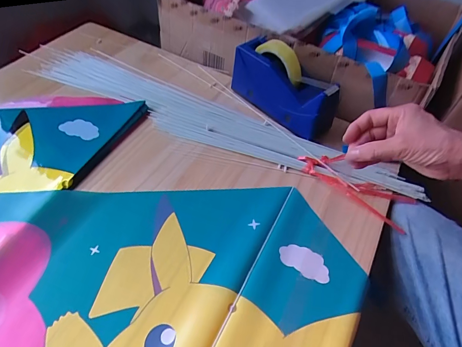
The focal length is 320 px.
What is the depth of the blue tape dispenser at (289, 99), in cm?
58.8
